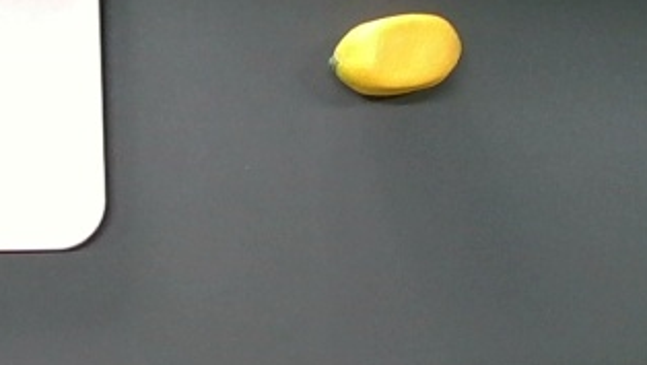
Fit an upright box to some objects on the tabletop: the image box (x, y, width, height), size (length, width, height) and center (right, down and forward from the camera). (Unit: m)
yellow lemon: [330, 14, 132, 83], [0.085, 0.049, 0.030], [0.048, -0.083, 0.575] m

